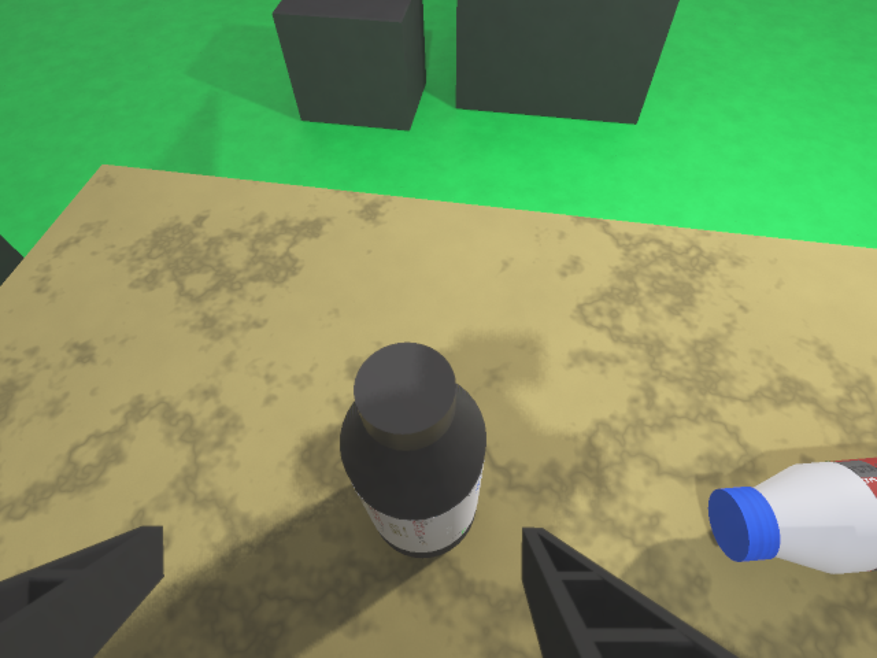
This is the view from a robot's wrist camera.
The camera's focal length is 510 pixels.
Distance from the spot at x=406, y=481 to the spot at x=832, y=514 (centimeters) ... 17.7
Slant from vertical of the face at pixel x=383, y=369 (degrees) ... 90
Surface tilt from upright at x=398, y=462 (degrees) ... 28
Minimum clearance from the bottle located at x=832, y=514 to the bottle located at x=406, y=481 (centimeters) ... 10.7
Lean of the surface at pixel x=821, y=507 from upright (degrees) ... 69
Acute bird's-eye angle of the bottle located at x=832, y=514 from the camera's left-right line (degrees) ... 4
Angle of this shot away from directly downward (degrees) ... 34
